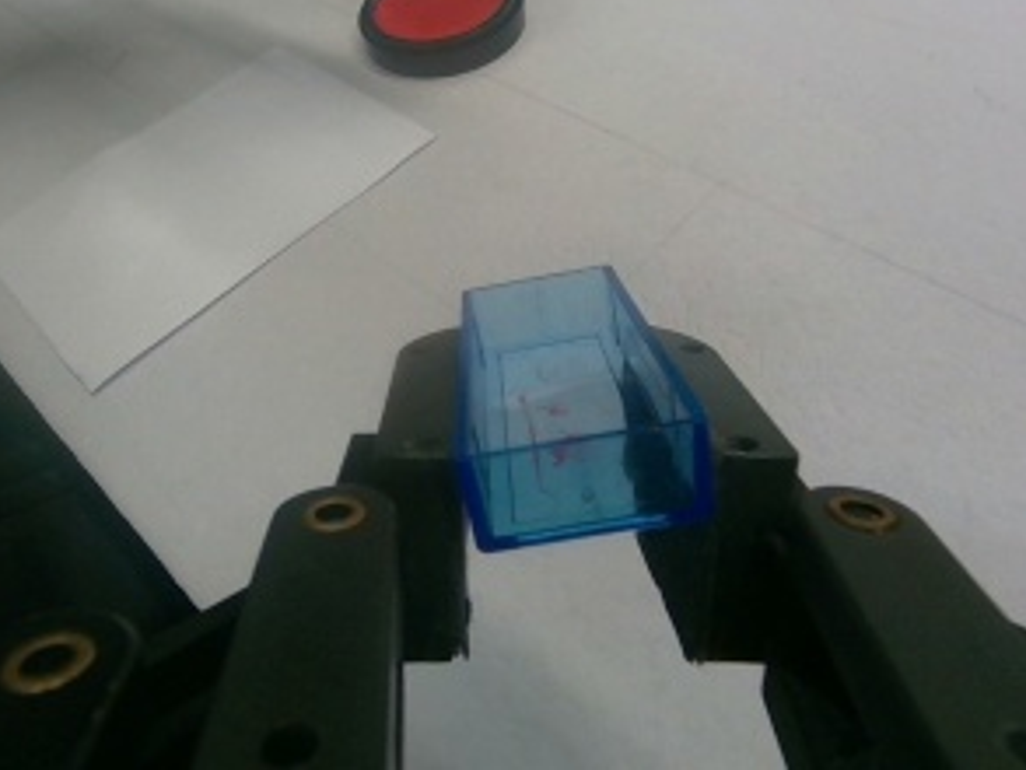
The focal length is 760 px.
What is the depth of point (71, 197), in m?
0.29
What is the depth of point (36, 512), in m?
0.23
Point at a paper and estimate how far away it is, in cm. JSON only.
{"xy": [169, 218], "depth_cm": 27.7}
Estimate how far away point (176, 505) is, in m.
0.21
